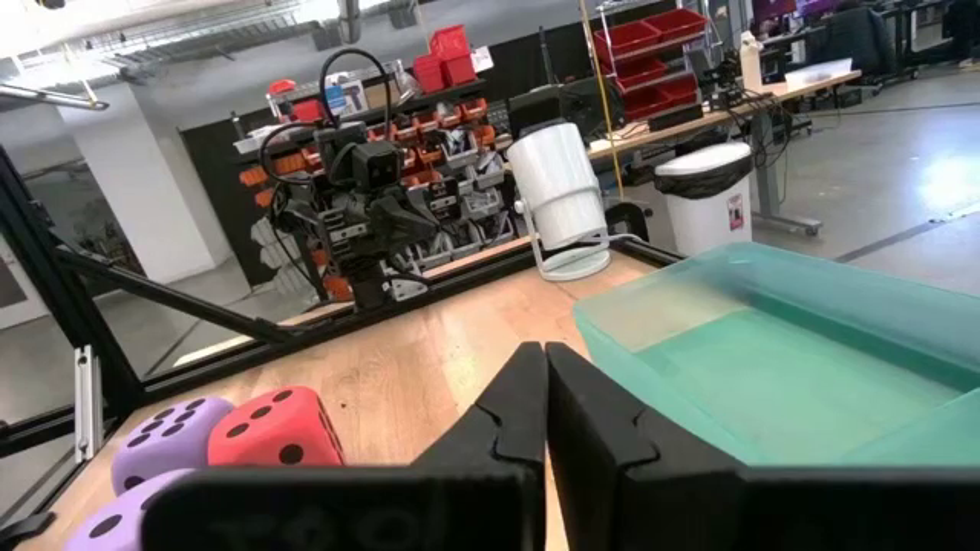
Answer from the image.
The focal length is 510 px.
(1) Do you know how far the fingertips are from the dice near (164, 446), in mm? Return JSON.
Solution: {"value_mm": 428}
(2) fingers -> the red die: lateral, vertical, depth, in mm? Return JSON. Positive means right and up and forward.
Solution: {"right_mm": -175, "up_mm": -180, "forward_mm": 224}
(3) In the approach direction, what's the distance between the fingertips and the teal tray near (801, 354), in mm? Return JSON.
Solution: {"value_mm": 284}
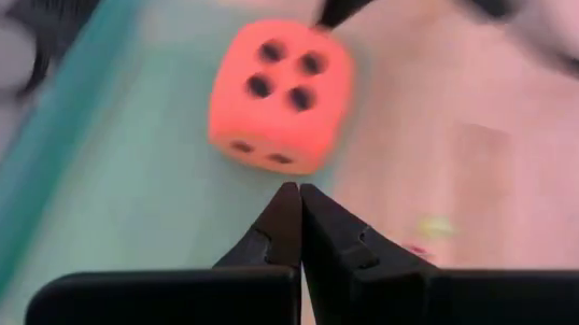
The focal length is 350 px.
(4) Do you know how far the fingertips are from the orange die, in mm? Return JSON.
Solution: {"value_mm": 101}
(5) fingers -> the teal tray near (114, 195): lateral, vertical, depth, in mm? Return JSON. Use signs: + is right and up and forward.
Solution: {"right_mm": -121, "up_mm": -72, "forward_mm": 126}
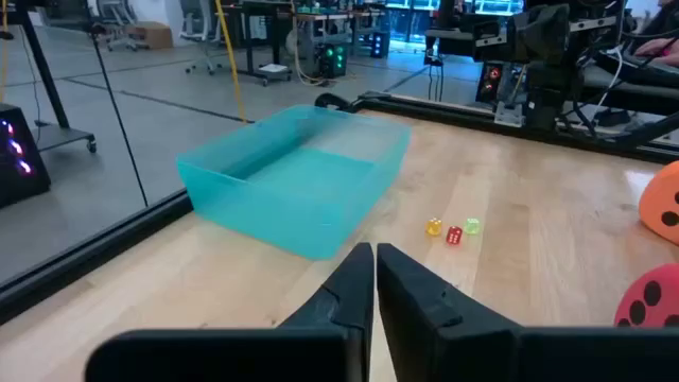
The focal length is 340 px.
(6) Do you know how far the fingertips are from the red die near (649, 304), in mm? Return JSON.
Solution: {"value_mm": 232}
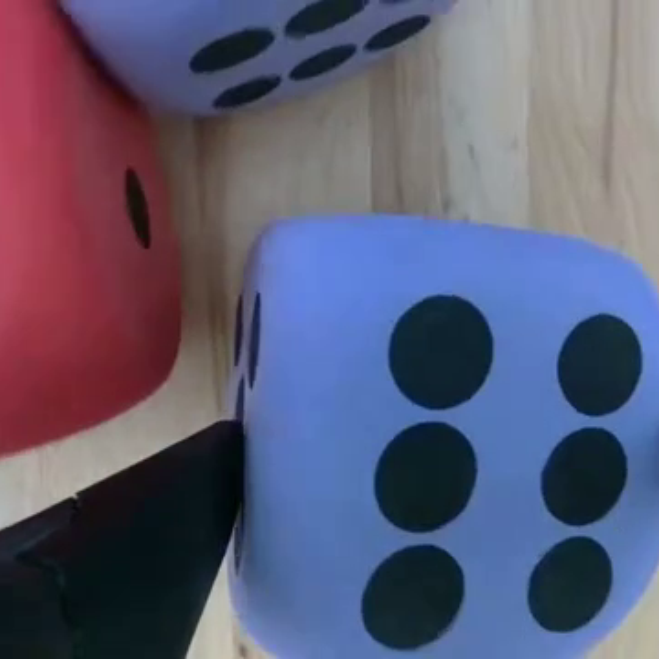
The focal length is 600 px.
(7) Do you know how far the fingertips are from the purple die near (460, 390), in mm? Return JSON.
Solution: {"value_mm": 14}
